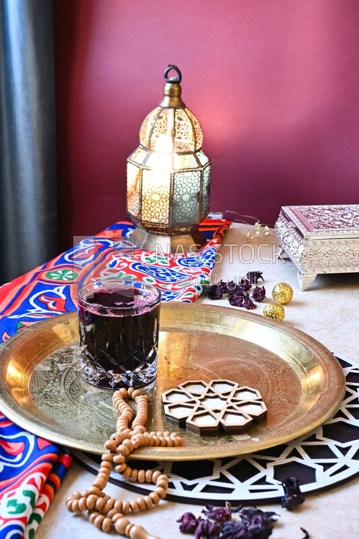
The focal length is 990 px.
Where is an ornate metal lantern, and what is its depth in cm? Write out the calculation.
Position in the image: (168, 172)
Opposite edges: (163, 243), (175, 65)
Size in the image = √((175 − 163)² + (243 − 65)²) = 178 px
Actual size ≈ 24.7 cm
Depth = focal length × actual size / size in the image = 990 × 24.7 / 178 = 137.4 cm
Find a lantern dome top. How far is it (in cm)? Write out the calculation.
Position in the image: (171, 121)
Opposite edges: (170, 152), (172, 65)
Size in the image = √((172 − 170)² + (152 − 65)²) = 87 px
Actual size ≈ 12.1 cm
Depth = focal length × actual size / size in the image = 990 × 12.1 / 87 = 137.7 cm
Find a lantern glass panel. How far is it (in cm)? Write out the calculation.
Position in the image: (155, 197)
Opposite edges: (155, 170), (155, 222)
Size in the image = 222 − 170 = 52 px
Actual size ≈ 7.2 cm
Depth = focal length × actual size / size in the image = 990 × 7.2 / 52 = 137.1 cm
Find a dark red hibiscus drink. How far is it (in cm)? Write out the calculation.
Position in the image: (118, 332)
Opposite edges: (118, 281), (120, 386)
Size in the image = √((120 − 118)² + (386 − 281)²) = 105 px
Actual size ≈ 10.5 cm
Depth = focal length × actual size / size in the image = 990 × 10.5 / 105 = 99.0 cm
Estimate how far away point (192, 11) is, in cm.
154.5
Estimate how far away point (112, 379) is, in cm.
98.8
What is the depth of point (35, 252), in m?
1.758
